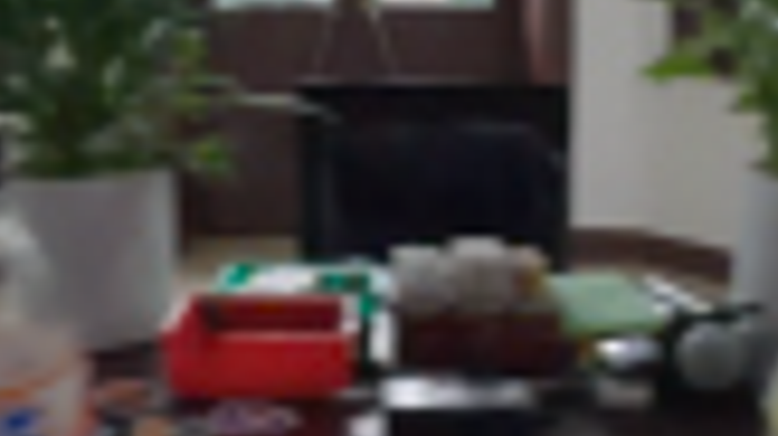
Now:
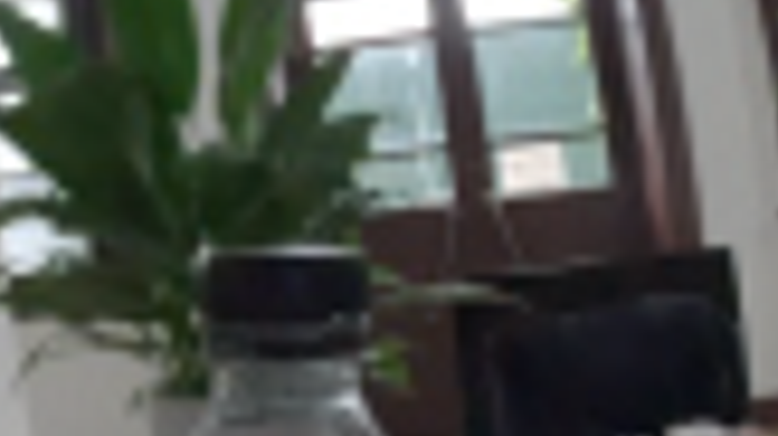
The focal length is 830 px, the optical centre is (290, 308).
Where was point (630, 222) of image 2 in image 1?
[506, 43]
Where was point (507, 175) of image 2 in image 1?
out of view
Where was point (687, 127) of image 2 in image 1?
out of view
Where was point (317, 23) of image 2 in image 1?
out of view
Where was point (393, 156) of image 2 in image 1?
out of view
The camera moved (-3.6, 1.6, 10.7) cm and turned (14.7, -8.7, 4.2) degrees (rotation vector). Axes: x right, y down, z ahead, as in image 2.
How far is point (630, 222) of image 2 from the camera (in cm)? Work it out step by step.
Match in image 1: (506, 43)
Lens distortion: too large to triangulate
Depth ≈ 368.0 cm
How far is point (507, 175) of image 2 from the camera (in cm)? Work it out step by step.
Match in image 1: out of view, so can't triangulate
Depth ≈ 382.2 cm
